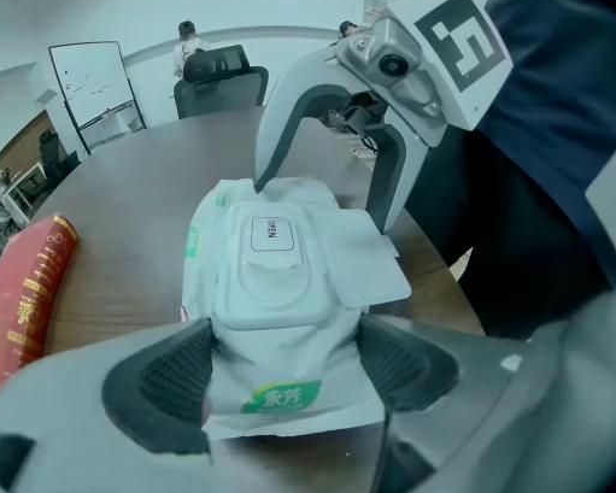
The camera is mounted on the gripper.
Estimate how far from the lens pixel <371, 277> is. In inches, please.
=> 4.9
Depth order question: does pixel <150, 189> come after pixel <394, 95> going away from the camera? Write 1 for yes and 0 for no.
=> 1
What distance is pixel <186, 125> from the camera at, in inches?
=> 16.3
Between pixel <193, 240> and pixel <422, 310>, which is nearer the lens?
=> pixel <193, 240>
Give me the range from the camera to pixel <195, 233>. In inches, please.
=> 4.9
